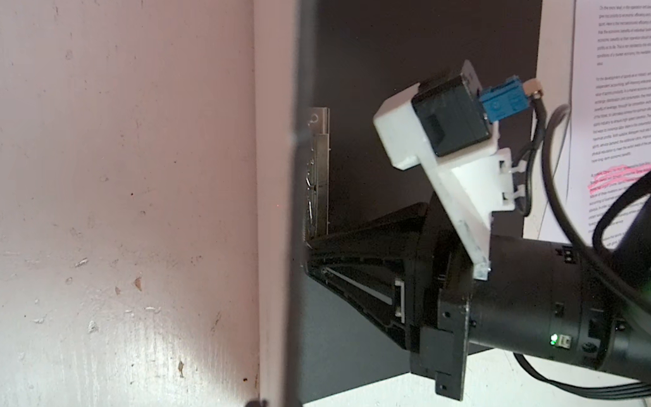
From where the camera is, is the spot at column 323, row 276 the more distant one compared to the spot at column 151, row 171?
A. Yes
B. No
A.
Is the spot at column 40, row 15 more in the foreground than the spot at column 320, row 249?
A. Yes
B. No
A.
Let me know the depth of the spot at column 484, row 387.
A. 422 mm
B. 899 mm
A.
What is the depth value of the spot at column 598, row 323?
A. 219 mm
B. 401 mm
A.
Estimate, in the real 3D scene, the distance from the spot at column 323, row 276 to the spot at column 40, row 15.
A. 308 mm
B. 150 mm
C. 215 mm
C.
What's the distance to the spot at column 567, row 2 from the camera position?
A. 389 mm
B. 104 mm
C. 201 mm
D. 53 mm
A.
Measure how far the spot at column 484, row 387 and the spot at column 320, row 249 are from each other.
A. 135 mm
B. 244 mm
B.
